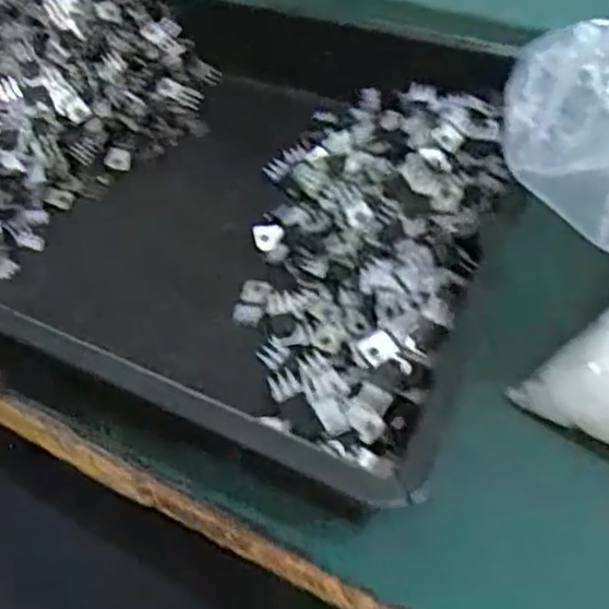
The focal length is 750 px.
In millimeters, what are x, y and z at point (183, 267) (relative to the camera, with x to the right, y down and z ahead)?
(-84, -25, 506)

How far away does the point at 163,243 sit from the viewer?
52.0cm

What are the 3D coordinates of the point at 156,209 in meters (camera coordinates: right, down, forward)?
(-0.110, -0.071, 0.542)

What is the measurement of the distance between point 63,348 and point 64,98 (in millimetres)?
263

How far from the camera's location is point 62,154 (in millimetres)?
544

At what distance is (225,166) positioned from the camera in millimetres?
568

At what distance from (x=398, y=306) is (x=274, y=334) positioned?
0.252 ft

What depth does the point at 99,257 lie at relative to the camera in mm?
512

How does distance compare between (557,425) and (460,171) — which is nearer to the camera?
(557,425)

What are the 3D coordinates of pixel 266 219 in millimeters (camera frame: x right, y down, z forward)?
(-29, -60, 527)

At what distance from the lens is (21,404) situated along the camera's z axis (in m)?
0.428

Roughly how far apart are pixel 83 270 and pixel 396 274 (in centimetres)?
21.0

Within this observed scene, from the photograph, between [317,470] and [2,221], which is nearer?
[317,470]

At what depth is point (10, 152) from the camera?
20.28 inches

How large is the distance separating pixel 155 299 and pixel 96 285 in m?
0.044

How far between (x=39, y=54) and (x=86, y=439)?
0.320 m

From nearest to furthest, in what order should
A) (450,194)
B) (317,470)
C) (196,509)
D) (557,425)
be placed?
1. (317,470)
2. (196,509)
3. (557,425)
4. (450,194)

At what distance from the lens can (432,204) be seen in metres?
0.495

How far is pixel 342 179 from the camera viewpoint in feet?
1.729

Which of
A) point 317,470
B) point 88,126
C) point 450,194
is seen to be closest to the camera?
point 317,470

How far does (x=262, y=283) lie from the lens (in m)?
0.493

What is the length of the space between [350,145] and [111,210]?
18.0 cm
